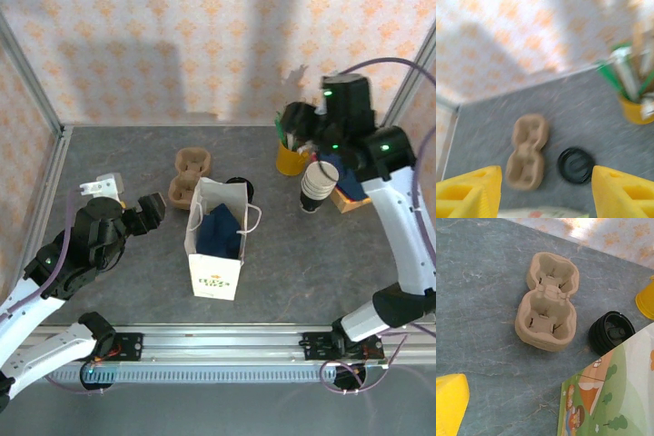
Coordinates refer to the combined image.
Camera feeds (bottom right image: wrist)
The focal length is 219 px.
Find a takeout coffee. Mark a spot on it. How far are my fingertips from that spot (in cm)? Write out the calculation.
Where the fingertips would meet: at (565, 384), depth: about 9.4 cm
Takeout coffee: at (611, 332), depth: about 45.4 cm
Ahead = object depth - fingertip depth = 45.4 - 9.4 = 36.0 cm
Right of the fingertips: about 10.0 cm
Down from the fingertips: about 2.5 cm
Distance = sqrt(ahead^2 + right^2 + down^2) = sqrt(36.0^2 + 10.0^2 + 2.5^2) = 37.4 cm
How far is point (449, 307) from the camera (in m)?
0.40
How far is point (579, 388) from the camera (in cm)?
32.5
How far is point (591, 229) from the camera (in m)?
0.66
